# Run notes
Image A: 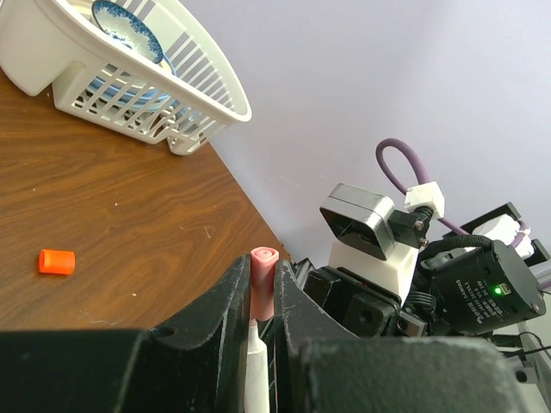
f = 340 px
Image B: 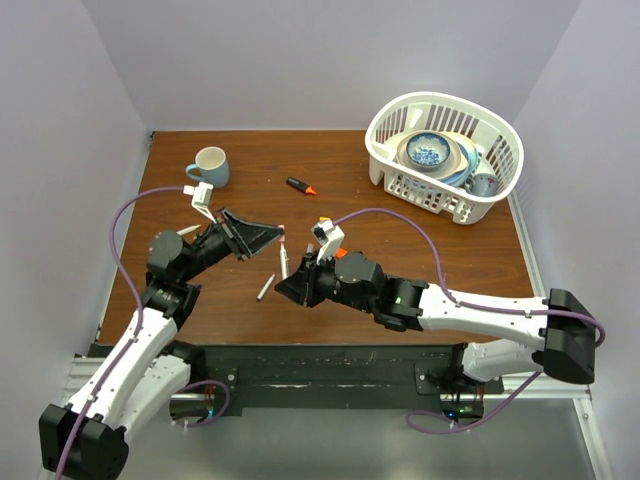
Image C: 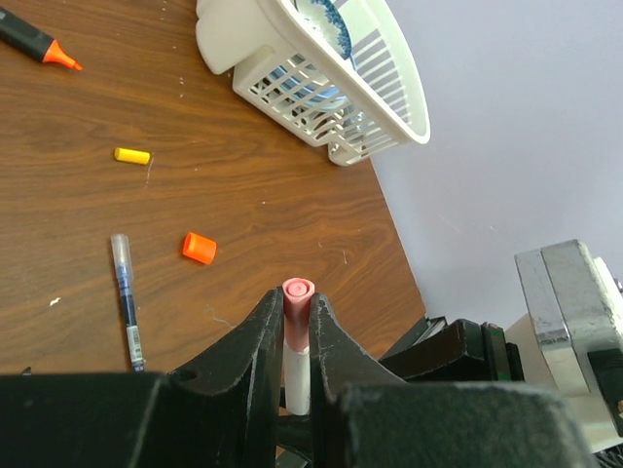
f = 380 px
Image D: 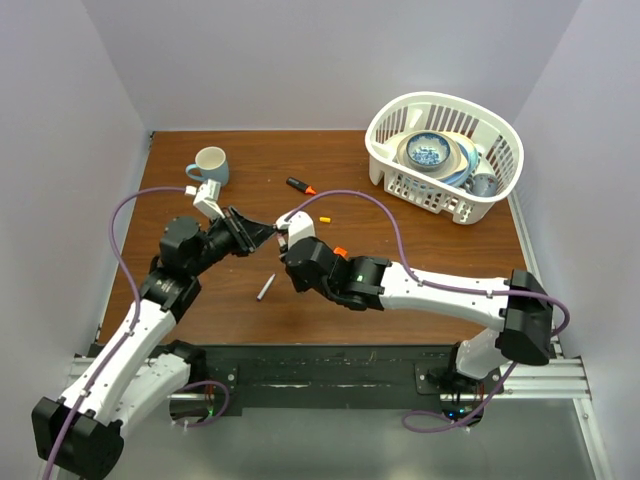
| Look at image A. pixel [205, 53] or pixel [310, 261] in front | Pixel [205, 53]. |
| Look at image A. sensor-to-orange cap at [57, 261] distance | 14.3 inches. |
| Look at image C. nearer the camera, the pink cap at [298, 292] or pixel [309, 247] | The pink cap at [298, 292]. |
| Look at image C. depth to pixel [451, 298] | 32.6 inches. |
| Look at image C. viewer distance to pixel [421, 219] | 33.1 inches. |
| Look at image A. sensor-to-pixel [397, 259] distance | 8.2 inches. |
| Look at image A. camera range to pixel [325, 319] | 3.2 inches. |
